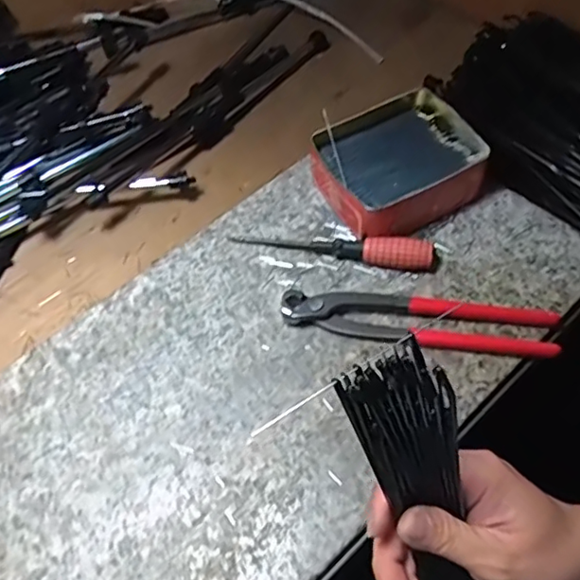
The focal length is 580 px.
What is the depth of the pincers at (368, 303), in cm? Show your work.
Opposite edges: (281, 315), (559, 345)
Real span ~ 20.3 cm
Apparent span = sqrt((559 - 281)**2 + (345 - 315)**2) = 280 px
Distance = focal length * real span / apparent span = 580 * 20.3 / 280 = 42.0 cm
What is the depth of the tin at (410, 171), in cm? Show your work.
Opposite edges: (325, 200), (479, 135)
Real span ~ 13.9 cm
Apparent span = sqrt((479 - 325)**2 + (200 - 135)**2) = 167 px
Distance = focal length * real span / apparent span = 580 * 13.9 / 167 = 48.3 cm
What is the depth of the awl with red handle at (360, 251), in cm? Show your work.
Opposite edges: (230, 241), (429, 241)
Real span ~ 15.5 cm
Apparent span = 429 - 230 = 199 px
Distance = focal length * real span / apparent span = 580 * 15.5 / 199 = 45.2 cm
